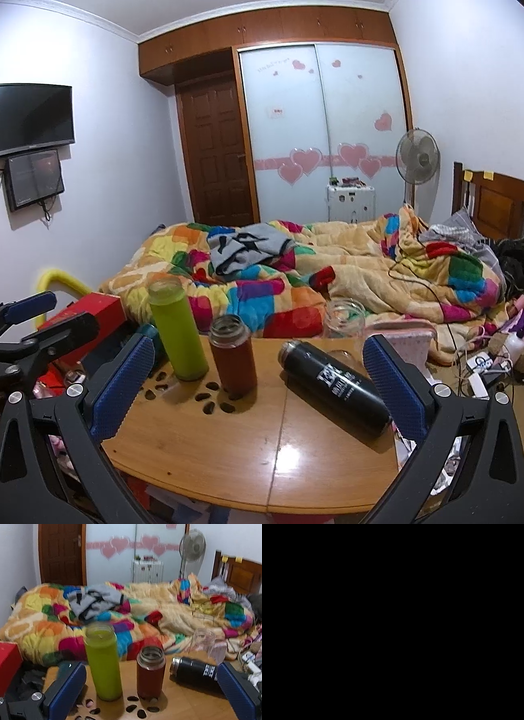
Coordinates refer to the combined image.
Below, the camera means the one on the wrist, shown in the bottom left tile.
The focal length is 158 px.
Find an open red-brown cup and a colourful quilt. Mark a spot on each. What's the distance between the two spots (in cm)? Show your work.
Open red-brown cup: at (150, 672), depth ≈ 29.7 cm
Colourful quilt: at (126, 616), depth ≈ 77.5 cm
Gap across the image ≈ 16.9 cm
Depth gap = 77.5 − 29.7 = 47.8 cm
Distance = √(gap across the image² + depth gap²) = √(16.9² + 47.8²) = 50.7 cm
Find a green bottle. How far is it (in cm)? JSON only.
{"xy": [103, 663], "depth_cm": 27.2}
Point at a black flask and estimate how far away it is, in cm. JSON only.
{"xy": [194, 670], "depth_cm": 36.4}
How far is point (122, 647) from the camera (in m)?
0.62
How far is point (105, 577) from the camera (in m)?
2.17
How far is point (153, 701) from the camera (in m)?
0.33
